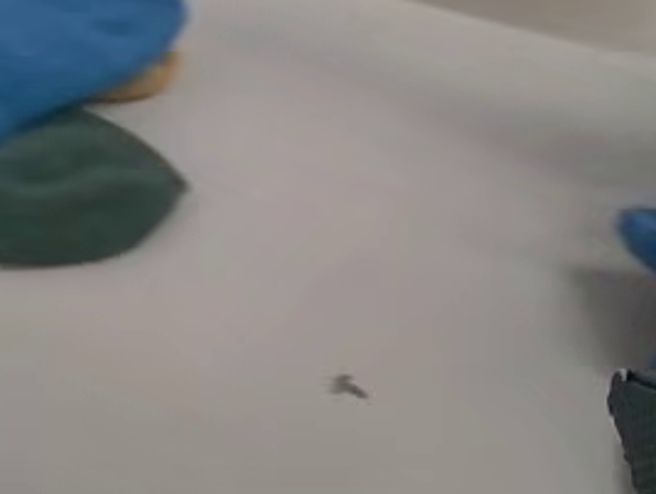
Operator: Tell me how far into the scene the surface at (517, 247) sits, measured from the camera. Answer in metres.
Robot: About 0.279 metres
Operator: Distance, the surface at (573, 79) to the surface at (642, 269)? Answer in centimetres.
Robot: About 13.3 centimetres
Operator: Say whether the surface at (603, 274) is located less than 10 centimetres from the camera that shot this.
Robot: No
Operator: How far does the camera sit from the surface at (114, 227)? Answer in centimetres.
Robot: About 24.8 centimetres
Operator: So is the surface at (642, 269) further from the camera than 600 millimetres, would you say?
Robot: No
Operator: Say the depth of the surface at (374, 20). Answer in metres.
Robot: About 0.415 metres
